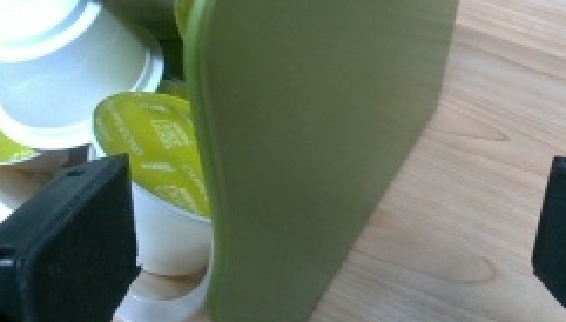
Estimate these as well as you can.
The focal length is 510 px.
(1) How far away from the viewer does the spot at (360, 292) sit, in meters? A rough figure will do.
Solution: around 0.17 meters
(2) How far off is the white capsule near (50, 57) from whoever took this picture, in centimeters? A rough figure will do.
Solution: around 13 centimeters
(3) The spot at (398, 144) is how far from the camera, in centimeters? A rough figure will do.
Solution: around 18 centimeters
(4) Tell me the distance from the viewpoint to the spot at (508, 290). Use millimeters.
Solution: around 167 millimeters
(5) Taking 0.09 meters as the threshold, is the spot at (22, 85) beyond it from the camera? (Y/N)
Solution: Y
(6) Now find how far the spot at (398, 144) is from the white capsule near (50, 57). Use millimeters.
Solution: around 117 millimeters
